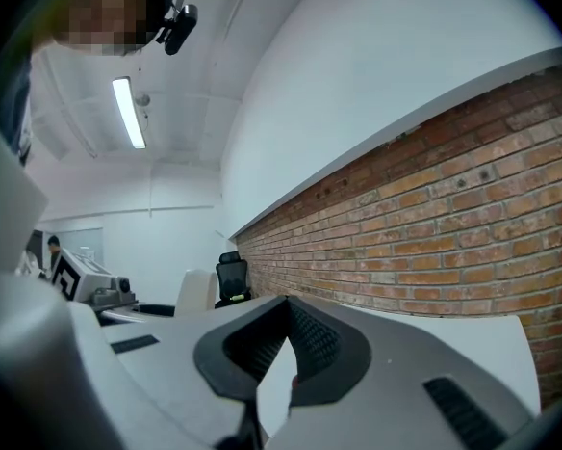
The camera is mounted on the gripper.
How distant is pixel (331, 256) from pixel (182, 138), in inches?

118.9 in.

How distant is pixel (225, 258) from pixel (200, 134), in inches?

85.9 in.

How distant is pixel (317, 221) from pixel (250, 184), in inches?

32.8 in.

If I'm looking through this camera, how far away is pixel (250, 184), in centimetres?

138.9 cm.

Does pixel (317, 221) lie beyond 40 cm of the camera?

Yep.

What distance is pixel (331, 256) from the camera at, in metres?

0.761 m.

